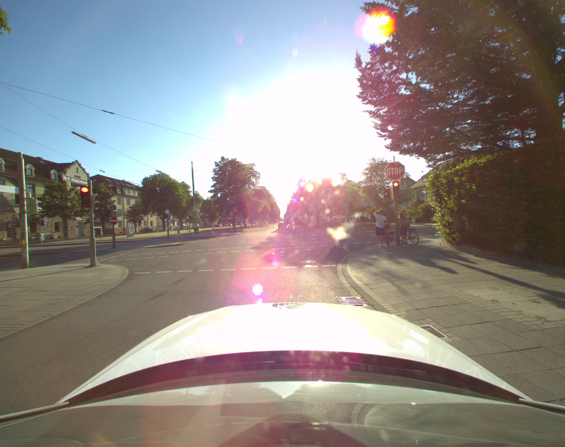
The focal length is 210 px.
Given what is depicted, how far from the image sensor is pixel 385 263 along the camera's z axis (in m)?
6.64

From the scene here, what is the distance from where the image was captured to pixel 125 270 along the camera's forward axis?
732 centimetres

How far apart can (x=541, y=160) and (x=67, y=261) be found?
18.0 meters

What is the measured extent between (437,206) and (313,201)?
29.4m

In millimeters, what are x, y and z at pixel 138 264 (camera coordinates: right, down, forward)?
(-6065, 1721, 8664)

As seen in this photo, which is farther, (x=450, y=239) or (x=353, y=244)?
(x=353, y=244)

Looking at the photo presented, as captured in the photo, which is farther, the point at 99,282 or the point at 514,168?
the point at 99,282

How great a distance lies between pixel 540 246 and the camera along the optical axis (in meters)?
4.92

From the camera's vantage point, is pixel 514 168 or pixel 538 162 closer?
pixel 538 162

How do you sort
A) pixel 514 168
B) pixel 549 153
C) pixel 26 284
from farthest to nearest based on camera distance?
pixel 26 284, pixel 514 168, pixel 549 153

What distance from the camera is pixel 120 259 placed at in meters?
10.6

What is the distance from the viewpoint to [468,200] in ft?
21.5

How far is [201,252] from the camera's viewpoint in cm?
1148

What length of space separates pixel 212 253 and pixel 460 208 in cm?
1066

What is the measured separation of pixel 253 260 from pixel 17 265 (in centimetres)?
1185

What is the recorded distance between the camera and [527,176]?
4885 mm

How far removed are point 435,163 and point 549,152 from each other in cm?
604

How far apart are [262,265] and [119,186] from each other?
74453 mm

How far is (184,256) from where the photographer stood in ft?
35.1

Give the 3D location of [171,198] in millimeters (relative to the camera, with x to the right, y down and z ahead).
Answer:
(-33118, -6676, 61008)

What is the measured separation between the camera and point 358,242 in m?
12.9

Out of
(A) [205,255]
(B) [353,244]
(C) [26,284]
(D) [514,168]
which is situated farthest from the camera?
(B) [353,244]

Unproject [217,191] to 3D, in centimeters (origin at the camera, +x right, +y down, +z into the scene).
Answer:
(-1211, -532, 3715)
